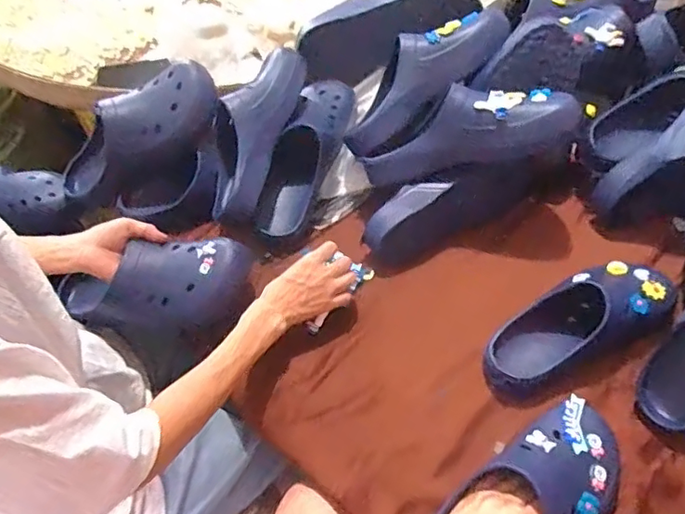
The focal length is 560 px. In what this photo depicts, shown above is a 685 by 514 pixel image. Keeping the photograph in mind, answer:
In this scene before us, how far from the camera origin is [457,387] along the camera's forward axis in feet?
2.230

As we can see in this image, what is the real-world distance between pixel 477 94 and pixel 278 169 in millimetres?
292

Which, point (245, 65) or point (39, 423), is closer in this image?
point (39, 423)

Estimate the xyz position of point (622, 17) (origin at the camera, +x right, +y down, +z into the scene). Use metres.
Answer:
(0.429, -0.368, 0.855)

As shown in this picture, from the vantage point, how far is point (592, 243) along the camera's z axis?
80.5cm

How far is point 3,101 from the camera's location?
5.084 ft

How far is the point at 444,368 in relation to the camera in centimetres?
69.8

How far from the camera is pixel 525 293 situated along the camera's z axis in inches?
30.18

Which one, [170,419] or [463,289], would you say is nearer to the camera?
[170,419]

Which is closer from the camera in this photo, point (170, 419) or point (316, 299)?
point (170, 419)

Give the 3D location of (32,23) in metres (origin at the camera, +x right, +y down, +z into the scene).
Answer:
(-0.684, -0.515, 1.231)

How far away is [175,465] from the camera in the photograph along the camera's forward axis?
0.696 meters

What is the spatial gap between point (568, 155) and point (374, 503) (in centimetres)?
56.8

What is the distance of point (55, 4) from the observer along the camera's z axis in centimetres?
125.6

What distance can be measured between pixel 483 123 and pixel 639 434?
419 millimetres

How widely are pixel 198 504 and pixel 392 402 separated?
294mm

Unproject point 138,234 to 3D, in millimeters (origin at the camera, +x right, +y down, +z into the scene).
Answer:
(-268, -30, 733)

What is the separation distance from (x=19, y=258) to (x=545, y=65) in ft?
2.298

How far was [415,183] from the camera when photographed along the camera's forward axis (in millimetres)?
788

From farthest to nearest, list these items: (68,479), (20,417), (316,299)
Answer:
(316,299), (68,479), (20,417)

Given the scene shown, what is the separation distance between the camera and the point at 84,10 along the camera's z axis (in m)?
1.139

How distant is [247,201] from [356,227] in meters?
0.174

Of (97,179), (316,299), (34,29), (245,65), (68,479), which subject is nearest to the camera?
(68,479)
